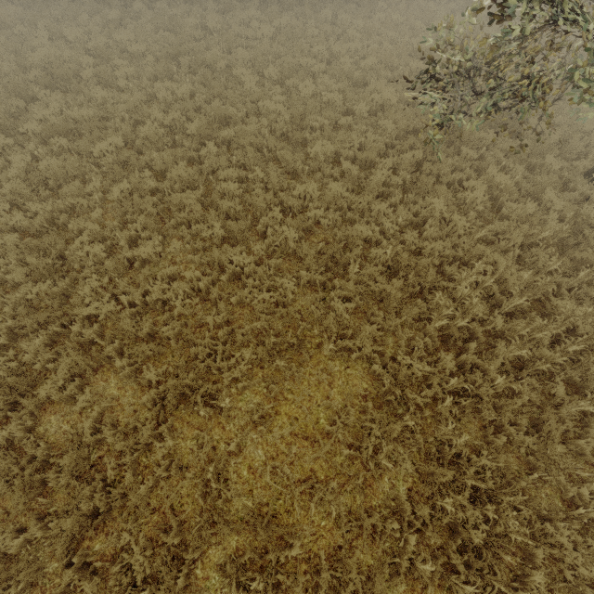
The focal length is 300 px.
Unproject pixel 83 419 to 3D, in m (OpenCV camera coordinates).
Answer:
(-3.47, 1.98, 4.82)

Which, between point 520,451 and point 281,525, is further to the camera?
point 520,451

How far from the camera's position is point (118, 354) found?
5.54 m

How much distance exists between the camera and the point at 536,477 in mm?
4863

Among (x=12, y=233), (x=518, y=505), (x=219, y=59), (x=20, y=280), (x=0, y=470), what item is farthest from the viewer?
(x=219, y=59)

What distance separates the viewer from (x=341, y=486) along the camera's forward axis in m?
4.72

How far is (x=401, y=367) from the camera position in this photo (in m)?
5.23

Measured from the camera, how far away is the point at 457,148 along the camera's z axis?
9.09m

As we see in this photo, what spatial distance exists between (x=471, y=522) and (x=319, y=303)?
13.9 feet

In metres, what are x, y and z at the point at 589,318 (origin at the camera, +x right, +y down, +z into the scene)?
(5.64, 0.42, 5.72)

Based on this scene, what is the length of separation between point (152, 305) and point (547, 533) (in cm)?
771

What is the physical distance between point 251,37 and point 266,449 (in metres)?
15.7

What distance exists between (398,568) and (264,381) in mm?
3307

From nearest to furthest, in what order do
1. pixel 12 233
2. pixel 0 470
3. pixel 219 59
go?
pixel 0 470, pixel 12 233, pixel 219 59

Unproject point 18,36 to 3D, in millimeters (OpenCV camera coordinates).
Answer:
(-11005, -10272, 11719)

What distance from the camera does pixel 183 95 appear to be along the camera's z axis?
9.84 meters

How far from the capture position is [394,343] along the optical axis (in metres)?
5.98

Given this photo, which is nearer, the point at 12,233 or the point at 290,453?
the point at 290,453

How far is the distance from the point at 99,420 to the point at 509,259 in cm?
841

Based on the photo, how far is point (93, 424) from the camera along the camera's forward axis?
4.91 metres

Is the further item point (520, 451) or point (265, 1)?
point (265, 1)

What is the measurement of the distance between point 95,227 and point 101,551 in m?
6.03

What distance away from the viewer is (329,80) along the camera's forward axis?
11.4 m
